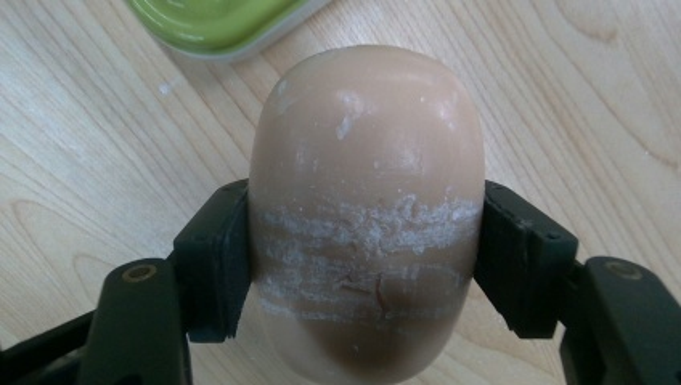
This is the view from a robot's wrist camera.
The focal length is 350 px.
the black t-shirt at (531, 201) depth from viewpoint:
Not in view
closer one (the surface at (487, 56), the tan soap bar at (365, 210)):
The tan soap bar at (365, 210)
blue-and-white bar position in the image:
No blue-and-white bar visible
